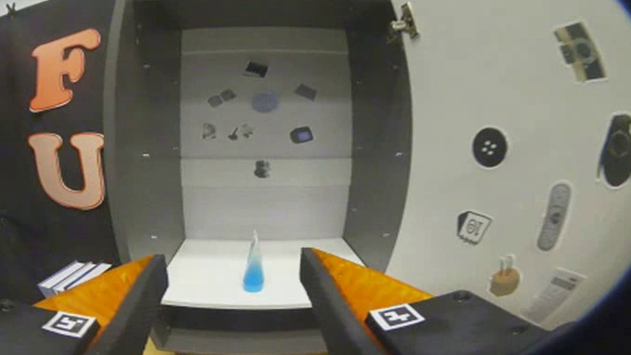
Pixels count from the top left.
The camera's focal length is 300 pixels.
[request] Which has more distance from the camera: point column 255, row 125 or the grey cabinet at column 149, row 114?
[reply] point column 255, row 125
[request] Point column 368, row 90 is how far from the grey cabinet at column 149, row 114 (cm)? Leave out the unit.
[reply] 39.0
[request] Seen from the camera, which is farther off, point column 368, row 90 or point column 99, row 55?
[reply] point column 99, row 55
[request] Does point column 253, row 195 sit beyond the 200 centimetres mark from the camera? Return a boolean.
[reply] false
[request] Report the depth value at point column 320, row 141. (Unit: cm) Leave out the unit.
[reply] 66.8
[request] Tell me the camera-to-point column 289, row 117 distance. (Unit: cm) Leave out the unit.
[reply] 64.0
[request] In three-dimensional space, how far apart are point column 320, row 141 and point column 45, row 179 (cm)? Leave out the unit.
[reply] 84.0
